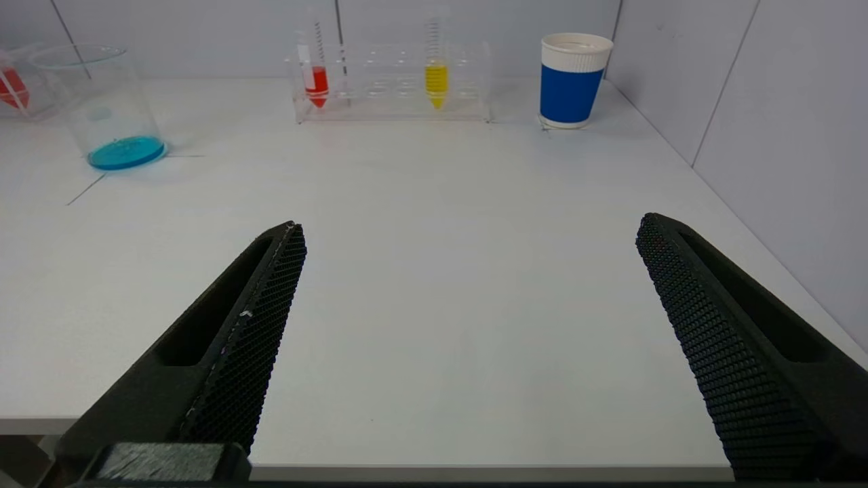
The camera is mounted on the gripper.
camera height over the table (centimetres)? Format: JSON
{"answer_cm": 21.1}

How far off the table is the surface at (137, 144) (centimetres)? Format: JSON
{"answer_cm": 2.0}

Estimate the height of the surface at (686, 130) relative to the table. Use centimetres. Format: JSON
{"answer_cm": 2.5}

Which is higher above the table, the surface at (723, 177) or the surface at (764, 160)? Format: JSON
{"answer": "surface at (764, 160)"}

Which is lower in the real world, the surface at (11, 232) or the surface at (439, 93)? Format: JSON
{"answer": "surface at (11, 232)"}

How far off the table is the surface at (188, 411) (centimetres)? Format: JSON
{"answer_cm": 15.0}

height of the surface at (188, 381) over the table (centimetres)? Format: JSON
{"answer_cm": 15.0}

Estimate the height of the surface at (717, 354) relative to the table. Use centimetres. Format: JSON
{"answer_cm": 14.1}

